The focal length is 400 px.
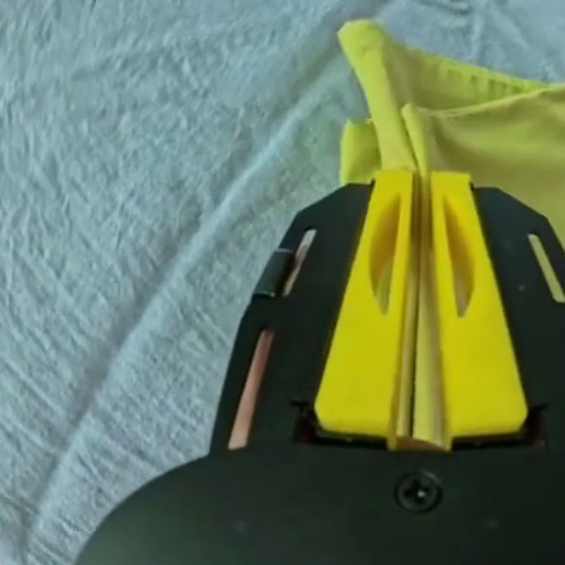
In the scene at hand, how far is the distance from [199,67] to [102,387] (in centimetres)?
18.1

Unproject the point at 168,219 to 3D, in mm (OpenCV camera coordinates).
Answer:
(-61, -30, 212)

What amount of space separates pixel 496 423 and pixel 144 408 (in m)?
0.183

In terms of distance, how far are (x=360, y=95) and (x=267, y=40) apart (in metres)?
0.071

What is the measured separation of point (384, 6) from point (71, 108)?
0.231 metres

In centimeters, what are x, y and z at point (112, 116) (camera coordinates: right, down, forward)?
(-9.9, -8.3, 20.6)

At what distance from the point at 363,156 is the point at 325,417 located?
184mm

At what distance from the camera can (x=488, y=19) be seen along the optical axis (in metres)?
0.273

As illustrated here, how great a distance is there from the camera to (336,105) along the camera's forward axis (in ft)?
0.771

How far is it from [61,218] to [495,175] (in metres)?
0.281

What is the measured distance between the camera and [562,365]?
6.2cm

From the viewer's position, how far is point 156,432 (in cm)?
20.5

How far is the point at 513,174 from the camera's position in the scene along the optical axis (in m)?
0.259

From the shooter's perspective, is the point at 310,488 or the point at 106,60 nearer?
the point at 310,488

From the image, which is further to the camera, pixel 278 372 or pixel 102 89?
pixel 102 89

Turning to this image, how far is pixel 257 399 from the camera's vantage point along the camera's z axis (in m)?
0.075

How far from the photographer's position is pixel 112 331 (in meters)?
0.204

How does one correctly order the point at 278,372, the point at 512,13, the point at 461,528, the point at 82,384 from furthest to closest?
the point at 512,13, the point at 82,384, the point at 278,372, the point at 461,528

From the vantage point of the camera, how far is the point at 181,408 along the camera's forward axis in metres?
0.209

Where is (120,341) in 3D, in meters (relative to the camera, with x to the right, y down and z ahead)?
(-0.083, 0.032, 0.204)

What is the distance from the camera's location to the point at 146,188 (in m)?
0.210

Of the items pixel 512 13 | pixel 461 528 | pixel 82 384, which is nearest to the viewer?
pixel 461 528
